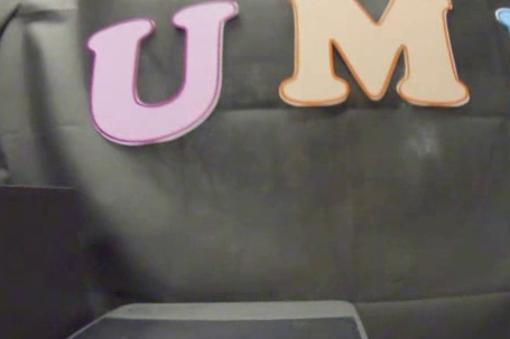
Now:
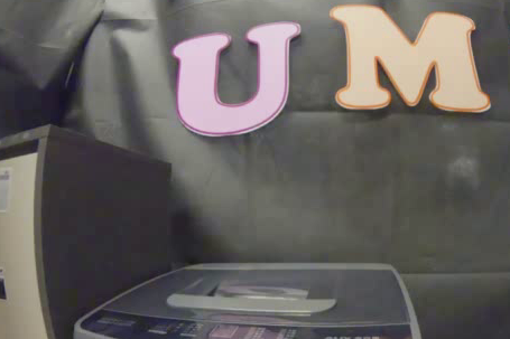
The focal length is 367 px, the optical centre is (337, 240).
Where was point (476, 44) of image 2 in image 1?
[453, 25]
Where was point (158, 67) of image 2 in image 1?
[73, 64]
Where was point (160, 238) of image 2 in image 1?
[75, 278]
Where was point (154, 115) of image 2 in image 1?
[66, 123]
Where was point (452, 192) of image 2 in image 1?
[424, 203]
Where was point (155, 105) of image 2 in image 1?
[67, 110]
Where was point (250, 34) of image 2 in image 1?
[177, 17]
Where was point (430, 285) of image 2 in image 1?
[400, 314]
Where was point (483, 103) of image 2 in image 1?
[461, 95]
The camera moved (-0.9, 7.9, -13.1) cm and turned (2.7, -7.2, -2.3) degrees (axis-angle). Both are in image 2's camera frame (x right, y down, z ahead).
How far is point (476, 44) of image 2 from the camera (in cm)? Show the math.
In image 1: (453, 25)
Lens distortion: too large to triangulate
Depth ≈ 68.5 cm
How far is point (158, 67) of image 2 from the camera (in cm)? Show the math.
In image 1: (73, 64)
Lens distortion: too large to triangulate
Depth ≈ 70.7 cm
